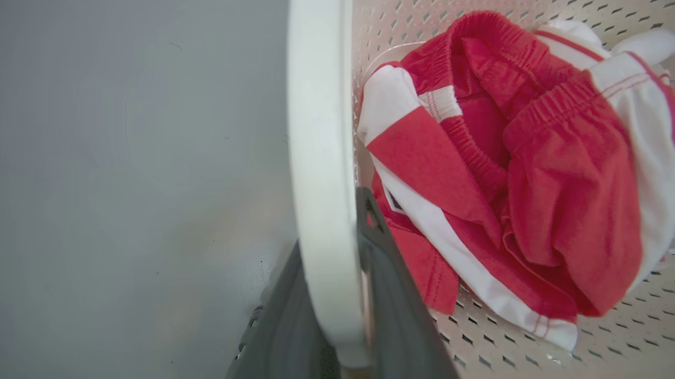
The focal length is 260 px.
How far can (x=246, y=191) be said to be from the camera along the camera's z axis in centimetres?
34.1

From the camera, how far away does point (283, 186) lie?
340mm

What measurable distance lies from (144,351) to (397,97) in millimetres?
459

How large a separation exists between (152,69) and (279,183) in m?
0.22

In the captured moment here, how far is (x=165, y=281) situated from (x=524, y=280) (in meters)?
0.40

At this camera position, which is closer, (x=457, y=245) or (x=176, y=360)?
(x=457, y=245)

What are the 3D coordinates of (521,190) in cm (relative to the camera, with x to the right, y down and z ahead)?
(10.0, 0.6, 13.5)

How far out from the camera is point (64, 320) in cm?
33.1

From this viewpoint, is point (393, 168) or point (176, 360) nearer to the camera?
point (393, 168)

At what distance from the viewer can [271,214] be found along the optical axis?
34.2 cm

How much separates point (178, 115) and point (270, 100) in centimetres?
12.1

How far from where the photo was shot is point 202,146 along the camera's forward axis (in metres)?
0.33

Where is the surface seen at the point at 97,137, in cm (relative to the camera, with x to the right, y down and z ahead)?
(-31.0, -5.5, 32.3)

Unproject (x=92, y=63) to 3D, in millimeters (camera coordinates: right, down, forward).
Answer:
(-318, -151, 318)

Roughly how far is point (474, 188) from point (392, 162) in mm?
48

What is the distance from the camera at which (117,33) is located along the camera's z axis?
1.047 feet

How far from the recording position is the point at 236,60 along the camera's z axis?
1.087 ft

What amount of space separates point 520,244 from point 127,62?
1.495ft

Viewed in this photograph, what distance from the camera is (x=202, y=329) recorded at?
1.133 ft

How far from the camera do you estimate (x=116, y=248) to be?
33.2cm

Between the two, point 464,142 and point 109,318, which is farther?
point 109,318
